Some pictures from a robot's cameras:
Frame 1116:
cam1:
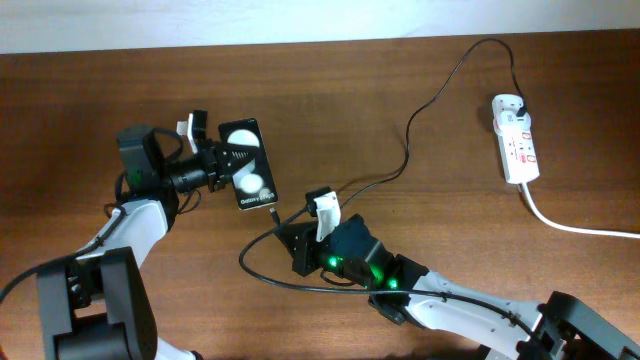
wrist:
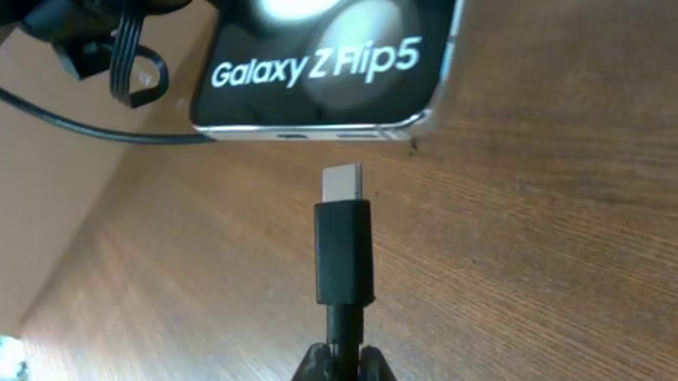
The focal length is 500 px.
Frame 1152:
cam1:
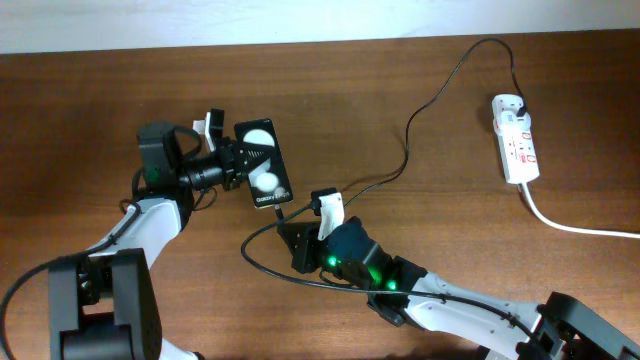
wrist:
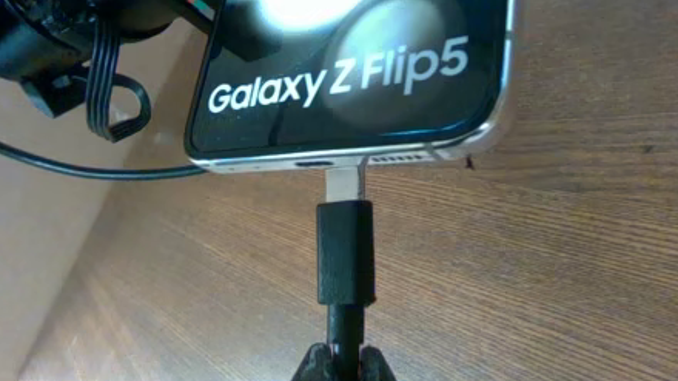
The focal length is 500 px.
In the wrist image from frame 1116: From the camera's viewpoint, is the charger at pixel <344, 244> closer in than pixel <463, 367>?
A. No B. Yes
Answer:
B
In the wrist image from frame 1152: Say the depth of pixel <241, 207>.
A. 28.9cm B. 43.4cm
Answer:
B
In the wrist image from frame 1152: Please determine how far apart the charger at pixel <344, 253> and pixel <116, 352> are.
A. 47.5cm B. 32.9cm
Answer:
A
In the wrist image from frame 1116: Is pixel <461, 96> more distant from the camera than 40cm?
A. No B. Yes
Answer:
A
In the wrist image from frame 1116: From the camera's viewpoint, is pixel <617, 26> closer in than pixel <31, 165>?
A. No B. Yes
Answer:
B
